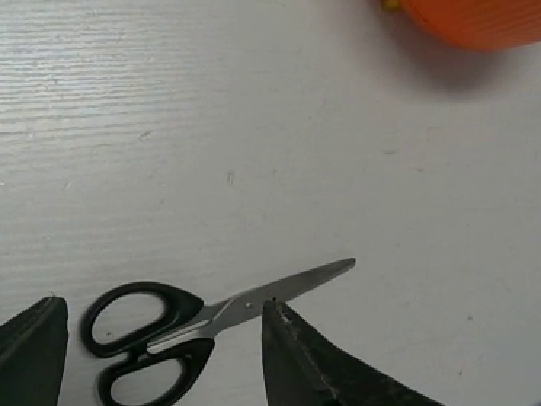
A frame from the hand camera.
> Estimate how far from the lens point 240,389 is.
Around 29.6 centimeters.
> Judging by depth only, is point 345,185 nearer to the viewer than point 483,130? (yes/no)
Yes
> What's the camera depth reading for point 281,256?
I'd estimate 30.9 centimeters.
